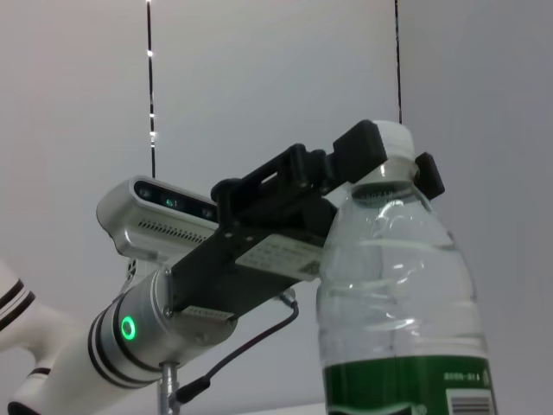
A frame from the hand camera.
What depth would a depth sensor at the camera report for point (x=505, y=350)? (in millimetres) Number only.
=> 658
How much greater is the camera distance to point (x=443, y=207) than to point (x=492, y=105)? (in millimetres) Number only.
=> 106
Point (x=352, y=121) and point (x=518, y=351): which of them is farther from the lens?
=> point (x=352, y=121)
